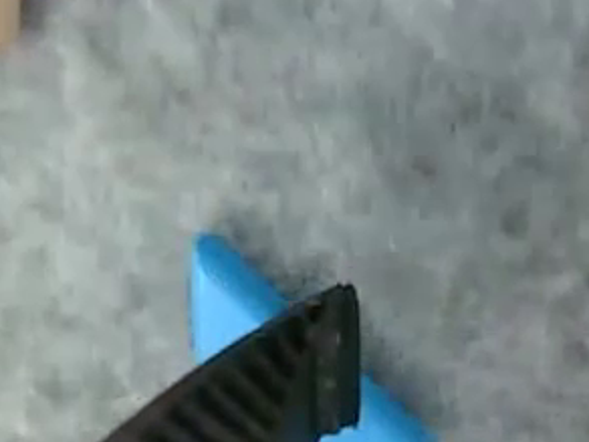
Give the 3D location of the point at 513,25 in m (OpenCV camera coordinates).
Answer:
(0.030, -0.027, 0.122)

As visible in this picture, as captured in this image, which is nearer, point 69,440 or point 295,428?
point 295,428

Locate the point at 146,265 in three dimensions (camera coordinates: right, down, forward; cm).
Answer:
(-2.2, 0.6, 14.0)

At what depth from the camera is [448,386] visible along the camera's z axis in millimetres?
141

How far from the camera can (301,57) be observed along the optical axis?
127mm

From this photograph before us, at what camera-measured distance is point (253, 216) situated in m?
0.136

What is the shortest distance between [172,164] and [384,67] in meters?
0.034

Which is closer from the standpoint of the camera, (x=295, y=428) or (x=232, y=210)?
(x=295, y=428)

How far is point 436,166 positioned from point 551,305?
0.028 metres

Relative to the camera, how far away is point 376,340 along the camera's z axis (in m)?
0.140

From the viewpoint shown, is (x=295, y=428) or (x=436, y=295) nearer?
(x=295, y=428)

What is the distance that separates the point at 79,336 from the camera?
0.145 m

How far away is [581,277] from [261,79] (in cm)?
5.5

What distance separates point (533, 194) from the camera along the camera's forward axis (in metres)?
0.130

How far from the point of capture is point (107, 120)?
13.3cm

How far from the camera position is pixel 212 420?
10.2 centimetres

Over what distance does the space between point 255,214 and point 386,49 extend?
1.22 inches

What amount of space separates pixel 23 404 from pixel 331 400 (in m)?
0.058

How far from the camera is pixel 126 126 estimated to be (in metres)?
0.133

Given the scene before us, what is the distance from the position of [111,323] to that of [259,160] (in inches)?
1.36

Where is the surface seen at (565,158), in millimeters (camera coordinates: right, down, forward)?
(39, -9, 128)
